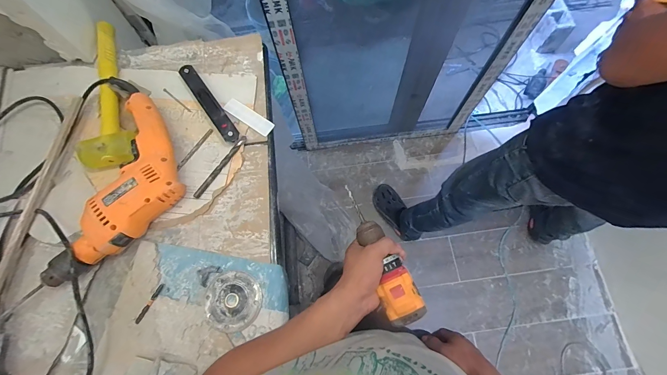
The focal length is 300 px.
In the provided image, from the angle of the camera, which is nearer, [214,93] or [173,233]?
[173,233]

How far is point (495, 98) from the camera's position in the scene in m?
1.709

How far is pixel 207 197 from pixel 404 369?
37.5cm

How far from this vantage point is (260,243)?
1.548 feet

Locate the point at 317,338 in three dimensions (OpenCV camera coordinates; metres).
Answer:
(-0.021, 0.192, 0.379)

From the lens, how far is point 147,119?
477 mm

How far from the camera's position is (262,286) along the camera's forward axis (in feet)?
1.464

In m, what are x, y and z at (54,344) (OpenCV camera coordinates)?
(-0.396, 0.223, 0.422)

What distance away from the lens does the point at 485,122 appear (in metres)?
1.517

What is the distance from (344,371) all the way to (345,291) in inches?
4.16

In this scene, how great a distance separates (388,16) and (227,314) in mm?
2020

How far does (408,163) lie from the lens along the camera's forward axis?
1.442m

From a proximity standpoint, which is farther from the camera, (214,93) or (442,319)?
(442,319)

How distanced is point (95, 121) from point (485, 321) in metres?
1.425

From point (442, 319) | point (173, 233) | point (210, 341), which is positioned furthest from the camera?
point (442, 319)

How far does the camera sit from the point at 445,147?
1463mm

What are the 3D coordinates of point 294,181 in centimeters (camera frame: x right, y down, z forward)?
(-16.1, -2.6, 122.4)

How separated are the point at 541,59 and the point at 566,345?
4.960 feet

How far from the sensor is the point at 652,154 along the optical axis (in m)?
0.447

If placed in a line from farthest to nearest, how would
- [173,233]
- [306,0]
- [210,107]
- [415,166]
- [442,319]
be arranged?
[306,0] > [415,166] > [442,319] > [210,107] > [173,233]

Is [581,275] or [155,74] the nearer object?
[155,74]

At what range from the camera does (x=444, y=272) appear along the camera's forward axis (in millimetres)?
1286

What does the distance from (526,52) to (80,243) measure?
2.214 m
